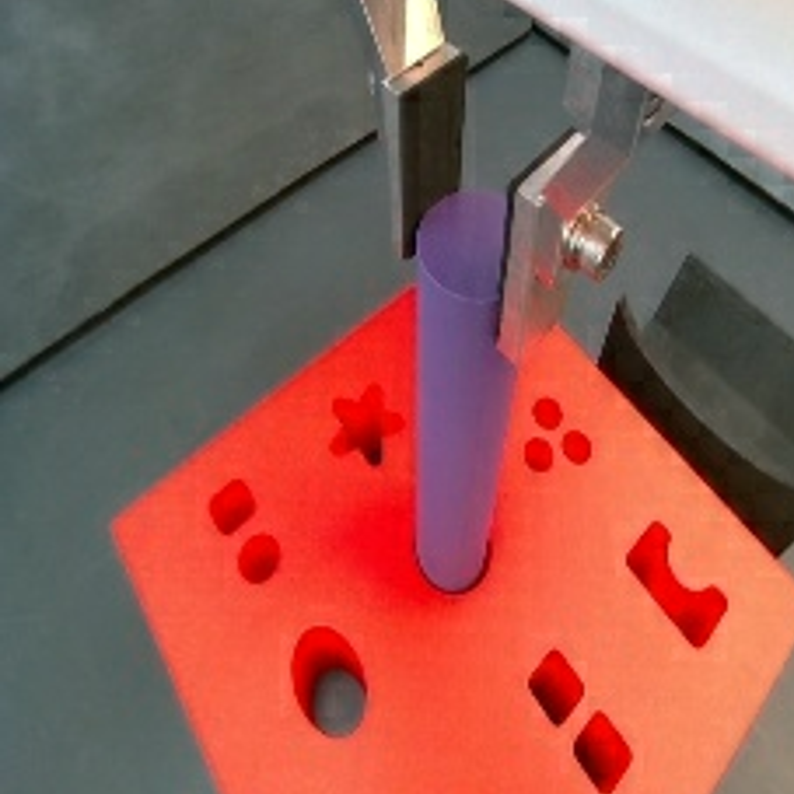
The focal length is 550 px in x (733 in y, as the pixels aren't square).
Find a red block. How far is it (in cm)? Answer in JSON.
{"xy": [624, 634], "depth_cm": 23.0}
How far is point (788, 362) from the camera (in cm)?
32.7
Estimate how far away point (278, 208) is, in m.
0.417
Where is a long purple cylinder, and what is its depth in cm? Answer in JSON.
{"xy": [463, 386], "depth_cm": 15.3}
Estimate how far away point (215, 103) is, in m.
0.385
